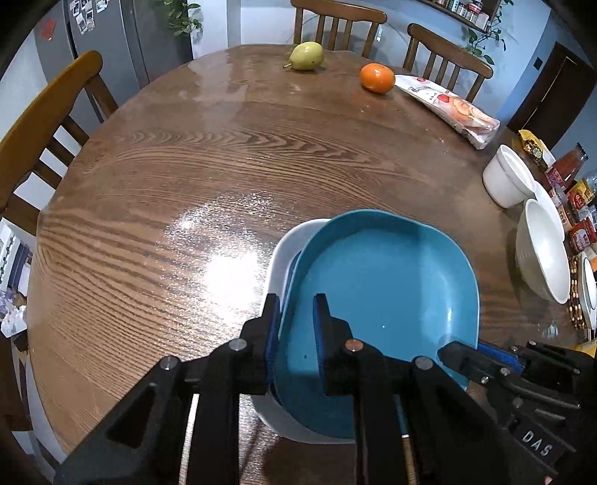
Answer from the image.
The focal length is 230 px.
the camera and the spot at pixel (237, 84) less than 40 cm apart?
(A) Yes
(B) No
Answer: (A)
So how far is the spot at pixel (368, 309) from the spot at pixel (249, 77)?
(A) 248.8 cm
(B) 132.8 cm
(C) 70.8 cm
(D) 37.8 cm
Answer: (D)
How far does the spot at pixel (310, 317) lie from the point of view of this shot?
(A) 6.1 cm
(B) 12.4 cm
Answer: (B)
